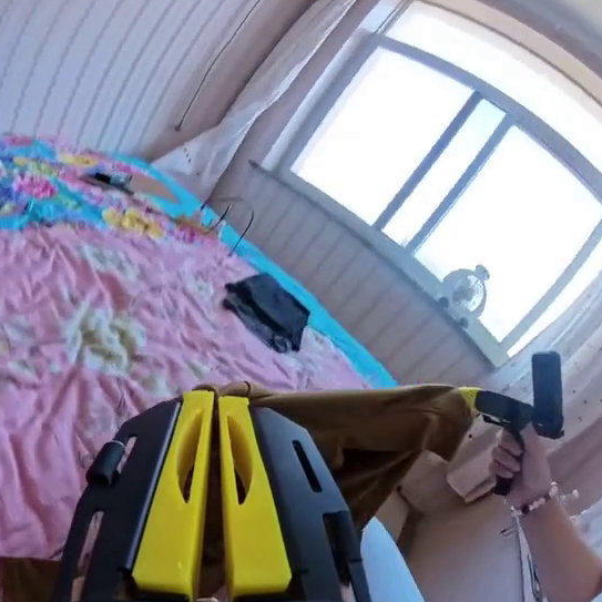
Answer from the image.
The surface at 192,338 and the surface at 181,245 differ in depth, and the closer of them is the surface at 192,338.
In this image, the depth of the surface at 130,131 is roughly 1.650 metres.
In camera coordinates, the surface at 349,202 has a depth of 2.079 metres.
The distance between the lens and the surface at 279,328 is 0.901 metres.
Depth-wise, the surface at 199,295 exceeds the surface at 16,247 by 0.313 metres.
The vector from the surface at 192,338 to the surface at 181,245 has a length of 0.512 metres.
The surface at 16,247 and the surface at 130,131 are 1.561 metres apart.
